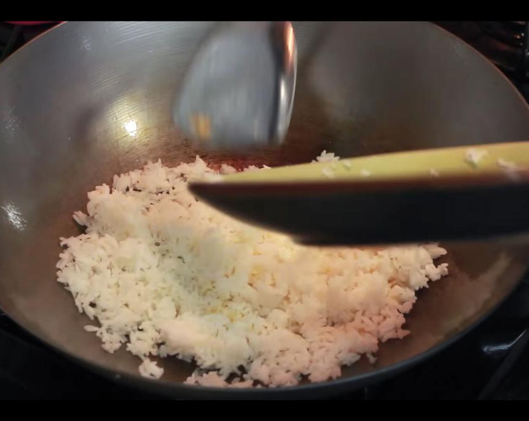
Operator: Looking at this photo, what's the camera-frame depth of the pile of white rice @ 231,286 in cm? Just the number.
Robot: 53.8
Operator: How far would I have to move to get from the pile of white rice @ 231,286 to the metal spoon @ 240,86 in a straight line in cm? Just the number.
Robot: 12.3
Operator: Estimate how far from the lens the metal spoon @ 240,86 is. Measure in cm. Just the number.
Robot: 55.1
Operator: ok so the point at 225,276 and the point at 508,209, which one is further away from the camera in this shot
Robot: point at 225,276
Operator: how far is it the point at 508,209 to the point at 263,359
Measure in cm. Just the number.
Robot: 15.9
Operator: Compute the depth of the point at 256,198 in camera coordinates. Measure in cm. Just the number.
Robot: 46.2
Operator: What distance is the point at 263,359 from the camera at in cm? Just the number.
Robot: 50.7
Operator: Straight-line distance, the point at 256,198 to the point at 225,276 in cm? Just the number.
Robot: 9.8
